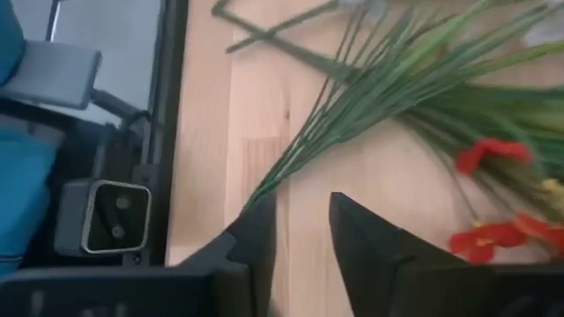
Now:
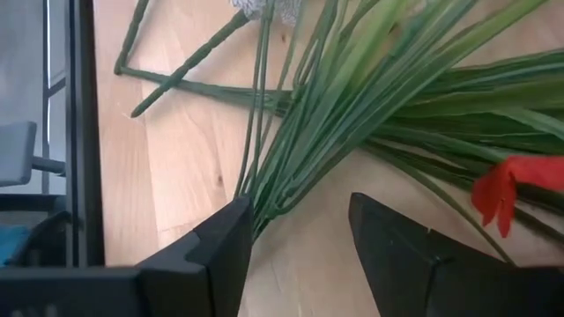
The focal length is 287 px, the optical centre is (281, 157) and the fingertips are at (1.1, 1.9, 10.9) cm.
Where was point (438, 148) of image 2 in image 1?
[445, 128]
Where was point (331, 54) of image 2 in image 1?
[397, 52]
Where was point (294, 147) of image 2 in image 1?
[355, 105]
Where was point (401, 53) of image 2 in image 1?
[443, 65]
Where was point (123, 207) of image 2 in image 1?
[200, 116]
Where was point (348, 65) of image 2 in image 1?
[406, 63]
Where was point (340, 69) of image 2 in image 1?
[400, 63]
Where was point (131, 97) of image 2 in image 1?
[223, 36]
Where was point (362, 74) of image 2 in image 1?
[414, 71]
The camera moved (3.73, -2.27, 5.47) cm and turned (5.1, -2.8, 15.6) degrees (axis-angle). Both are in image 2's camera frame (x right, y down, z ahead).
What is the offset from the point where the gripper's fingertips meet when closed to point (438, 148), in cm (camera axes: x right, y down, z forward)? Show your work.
In image 1: (445, 128)
Lens distortion: small
Corrected for the turn = (445, 128) rotated by (-5.1, 2.8, -15.6) degrees = (451, 107)
Parallax in y = 107 - 148 = -41 px
Pixels from centre = 107 - 157 = -50 px
Depth = (focal length * move down - pixels from centre * move ahead) / parallax = (287 * (-2.27) - (-50) * 5.47) / (-41) = (-651.49 - (-273.5)) / (-41) = -377.99 / (-41) = 9.2 cm
Right of the camera = (x - centre x) * depth / focal length = (438 - 281) * 9.2 / 287 = 5.0 cm
Down from the camera = (y - centre y) * depth / focal length = (148 - 157) * 9.2 / 287 = -0.3 cm
Offset = (right, down, depth) - fingertips = (5.0, -0.3, 9.2) - (1.1, 1.9, 10.9) = (3.9, -2.2, -1.7) cm
Between the fingers? no
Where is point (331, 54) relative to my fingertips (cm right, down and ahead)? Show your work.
In image 1: (397, 52)
Lens distortion: small
Corrected for the turn = (397, 52) rotated by (-5.1, 2.8, -15.6) degrees = (380, 50)
Parallax in x = 380 - 331 = 49 px
Pixels from centre = 380 - 281 = 99 px
Depth = (focal length * move right - pixels from centre * move ahead) / parallax = (287 * 3.73 - 99 * 5.47) / 49 = (1070.51 - 541.53) / 49 = 528.98 / 49 = 10.8 cm
Right of the camera = (x - centre x) * depth / focal length = (331 - 281) * 10.8 / 287 = 1.9 cm
Down from the camera = (y - centre y) * depth / focal length = (54 - 157) * 10.8 / 287 = -3.9 cm
Offset = (right, down, depth) - fingertips = (1.9, -3.9, 10.8) - (1.1, 1.9, 10.9) = (0.8, -5.8, -0.1) cm
Between the fingers? no
